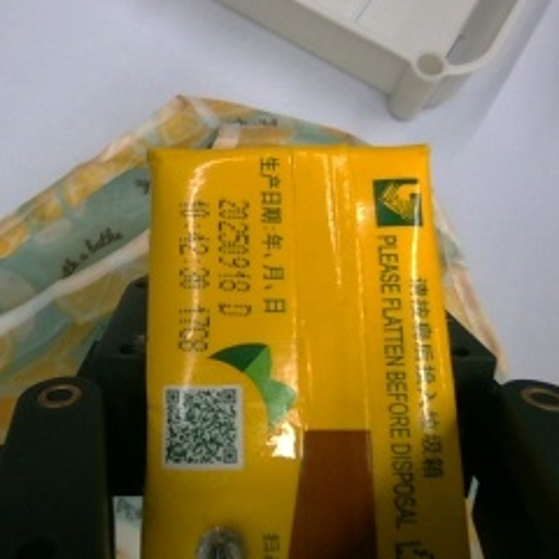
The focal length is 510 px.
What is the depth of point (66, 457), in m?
0.06
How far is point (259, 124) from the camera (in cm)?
21.0
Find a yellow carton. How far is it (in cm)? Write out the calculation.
Location: (303, 436)
Edge pixels: (150, 352), (448, 352)
Apparent size = 448 - 150 = 298 px
Actual size: about 4.3 cm
Distance from the camera = focal length * actual size / apparent size = 510 * 4.3 / 298 = 7.4 cm
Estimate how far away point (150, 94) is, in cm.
26.6
